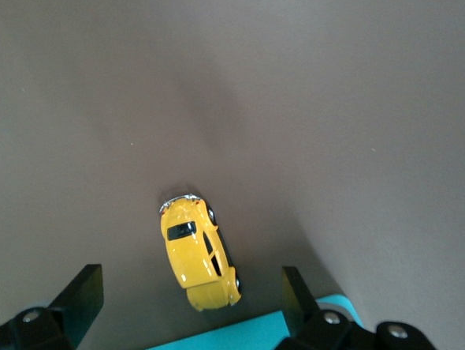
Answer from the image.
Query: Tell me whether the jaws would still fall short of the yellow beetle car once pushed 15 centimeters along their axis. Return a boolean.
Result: false
